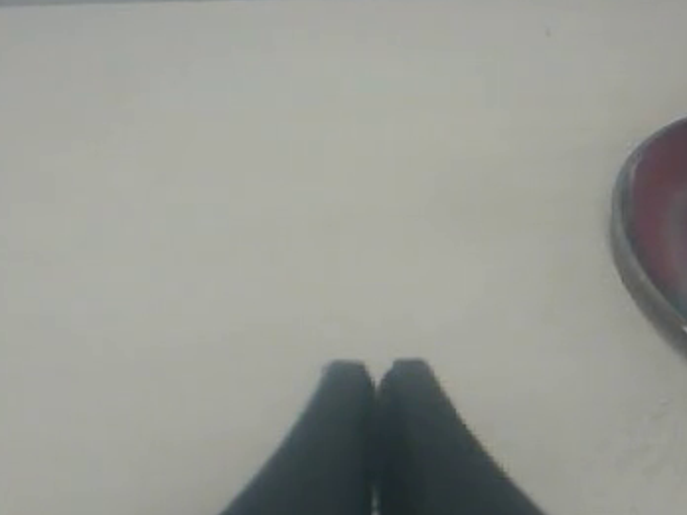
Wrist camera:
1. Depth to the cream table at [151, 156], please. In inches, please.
19.1 in
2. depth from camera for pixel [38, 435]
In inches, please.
13.5 in
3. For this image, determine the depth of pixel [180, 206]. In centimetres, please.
45.2 cm
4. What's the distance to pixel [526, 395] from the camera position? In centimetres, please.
35.2 cm
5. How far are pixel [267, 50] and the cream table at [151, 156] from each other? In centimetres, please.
13.1 cm
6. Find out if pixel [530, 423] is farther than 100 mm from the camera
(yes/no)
Yes
